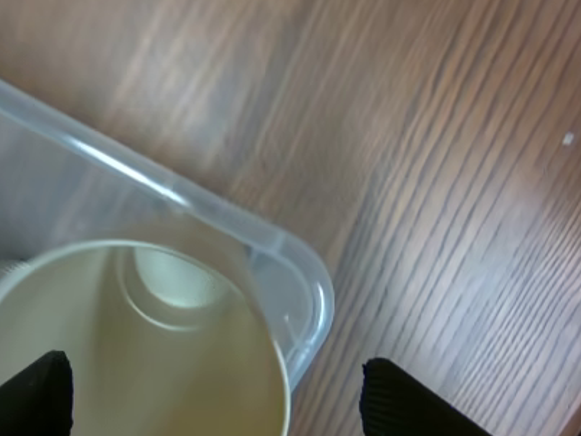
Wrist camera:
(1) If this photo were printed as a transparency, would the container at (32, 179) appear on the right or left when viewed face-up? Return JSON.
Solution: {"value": "left"}
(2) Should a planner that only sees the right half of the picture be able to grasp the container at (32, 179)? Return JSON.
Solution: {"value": "no"}
